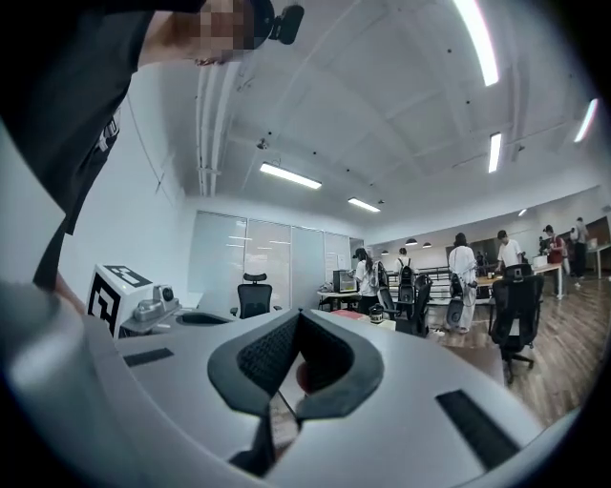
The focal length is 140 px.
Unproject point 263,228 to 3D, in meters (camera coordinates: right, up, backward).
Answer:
(-0.944, 0.269, -3.288)

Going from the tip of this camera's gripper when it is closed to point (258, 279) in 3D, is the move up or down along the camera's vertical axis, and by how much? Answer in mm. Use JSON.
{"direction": "down", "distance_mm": 573}

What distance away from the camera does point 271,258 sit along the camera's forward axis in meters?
3.260

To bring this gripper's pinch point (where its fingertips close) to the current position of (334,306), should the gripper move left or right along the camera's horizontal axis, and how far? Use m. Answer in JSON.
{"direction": "right", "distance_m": 0.772}

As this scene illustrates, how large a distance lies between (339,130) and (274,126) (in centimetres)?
124.1

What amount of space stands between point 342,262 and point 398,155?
3334mm

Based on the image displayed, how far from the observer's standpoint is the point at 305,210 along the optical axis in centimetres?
403.1

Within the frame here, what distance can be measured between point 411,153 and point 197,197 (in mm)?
4956

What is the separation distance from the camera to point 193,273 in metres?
2.320

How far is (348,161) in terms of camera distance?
3188mm

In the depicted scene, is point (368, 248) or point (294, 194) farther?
point (368, 248)

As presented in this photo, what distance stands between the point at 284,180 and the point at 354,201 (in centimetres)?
190.9

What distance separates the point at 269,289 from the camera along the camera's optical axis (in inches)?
85.74

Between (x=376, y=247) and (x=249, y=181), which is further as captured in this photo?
(x=376, y=247)

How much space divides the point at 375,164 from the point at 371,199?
154.2cm

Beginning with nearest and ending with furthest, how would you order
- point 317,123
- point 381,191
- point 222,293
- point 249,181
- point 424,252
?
point 317,123 < point 222,293 < point 249,181 < point 381,191 < point 424,252

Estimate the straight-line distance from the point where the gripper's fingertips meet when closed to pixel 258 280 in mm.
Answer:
2241

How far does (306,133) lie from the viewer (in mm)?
2470

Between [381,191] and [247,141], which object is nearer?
[247,141]

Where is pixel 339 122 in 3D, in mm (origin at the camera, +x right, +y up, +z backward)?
(665, 2178, -2197)

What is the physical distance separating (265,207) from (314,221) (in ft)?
4.788

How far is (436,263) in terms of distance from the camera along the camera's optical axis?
4543 mm

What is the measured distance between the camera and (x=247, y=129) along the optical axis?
2.257 metres

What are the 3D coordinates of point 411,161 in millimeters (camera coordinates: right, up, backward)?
(2755, 1992, -2889)

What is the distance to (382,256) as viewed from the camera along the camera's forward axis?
18.708 feet

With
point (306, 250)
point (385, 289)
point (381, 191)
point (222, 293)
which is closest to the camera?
point (385, 289)

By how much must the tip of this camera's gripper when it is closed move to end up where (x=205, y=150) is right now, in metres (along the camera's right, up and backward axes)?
(-1.302, 1.258, -1.424)
